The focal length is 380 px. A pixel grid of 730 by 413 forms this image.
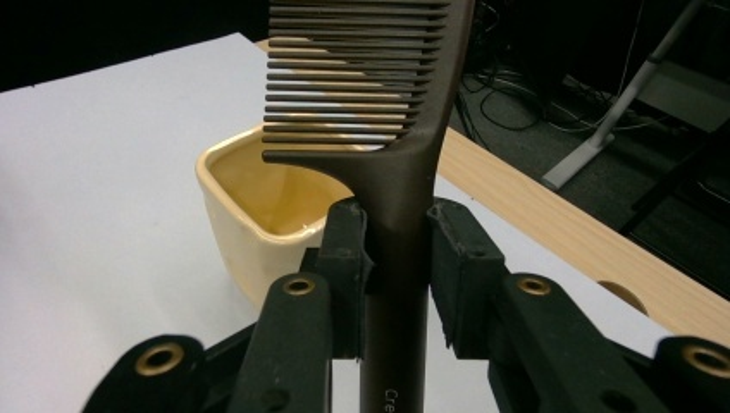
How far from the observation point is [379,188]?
3.72 inches

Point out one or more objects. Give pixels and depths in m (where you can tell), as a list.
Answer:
- dark brown comb (388, 110): 0.094 m
- cup (259, 221)

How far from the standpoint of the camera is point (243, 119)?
396mm

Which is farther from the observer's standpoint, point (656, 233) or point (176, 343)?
point (656, 233)

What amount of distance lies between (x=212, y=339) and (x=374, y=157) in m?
0.205

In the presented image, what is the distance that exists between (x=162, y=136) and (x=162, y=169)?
0.049 m

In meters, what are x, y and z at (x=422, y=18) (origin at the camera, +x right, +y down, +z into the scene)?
(0.014, -0.046, 0.092)

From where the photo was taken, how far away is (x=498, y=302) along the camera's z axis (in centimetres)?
7.0

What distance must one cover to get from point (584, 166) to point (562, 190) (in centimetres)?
18.6

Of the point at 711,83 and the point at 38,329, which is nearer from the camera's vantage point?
the point at 38,329

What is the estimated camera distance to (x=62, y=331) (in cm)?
23.6

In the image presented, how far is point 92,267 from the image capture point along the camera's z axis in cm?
26.7

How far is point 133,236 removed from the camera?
288 mm

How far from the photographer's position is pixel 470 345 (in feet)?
0.254

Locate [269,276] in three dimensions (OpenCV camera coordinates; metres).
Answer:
(-0.047, 0.035, 0.185)

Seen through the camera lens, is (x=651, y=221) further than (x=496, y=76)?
No

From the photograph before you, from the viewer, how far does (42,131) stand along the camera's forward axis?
13.95 inches

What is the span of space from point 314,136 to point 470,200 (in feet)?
0.899
